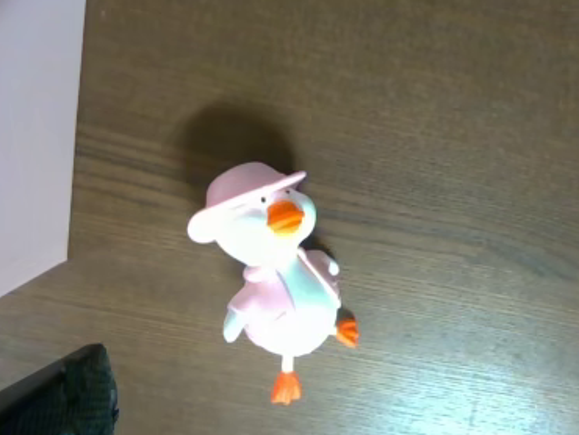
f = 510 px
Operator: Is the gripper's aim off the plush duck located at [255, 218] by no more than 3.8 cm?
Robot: no
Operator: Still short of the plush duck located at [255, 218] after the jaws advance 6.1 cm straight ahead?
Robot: yes
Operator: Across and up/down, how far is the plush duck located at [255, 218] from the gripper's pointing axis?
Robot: left: 5.0 cm and down: 4.6 cm
